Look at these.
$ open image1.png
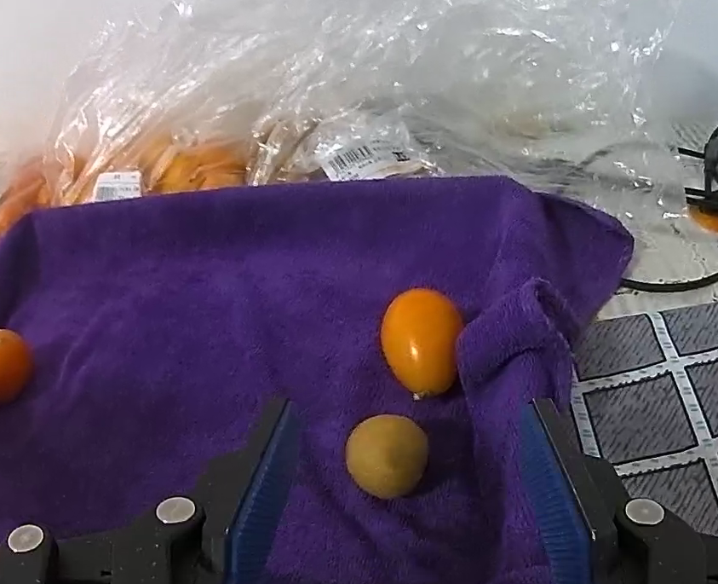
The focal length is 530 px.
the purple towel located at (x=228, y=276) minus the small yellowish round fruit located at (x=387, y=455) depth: 119 millimetres
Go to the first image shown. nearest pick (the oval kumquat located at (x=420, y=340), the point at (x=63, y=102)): the oval kumquat located at (x=420, y=340)
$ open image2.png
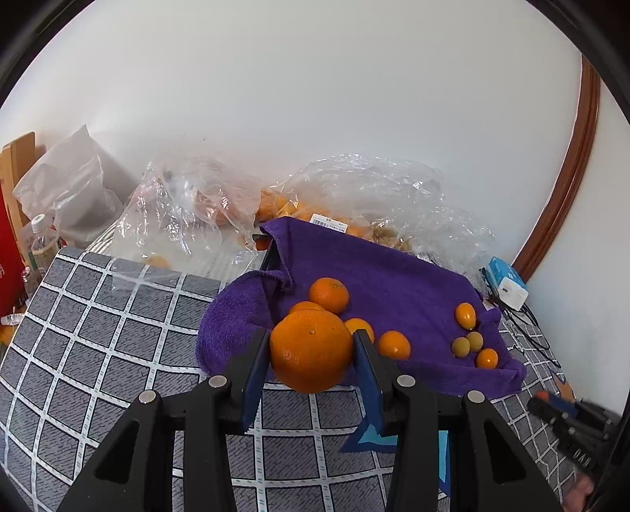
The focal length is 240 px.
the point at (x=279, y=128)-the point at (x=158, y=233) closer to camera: the point at (x=158, y=233)
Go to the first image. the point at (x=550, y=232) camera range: 223 millimetres
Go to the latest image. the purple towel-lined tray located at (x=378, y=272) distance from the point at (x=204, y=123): 391 millimetres
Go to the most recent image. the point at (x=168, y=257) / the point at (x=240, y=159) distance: 248 millimetres
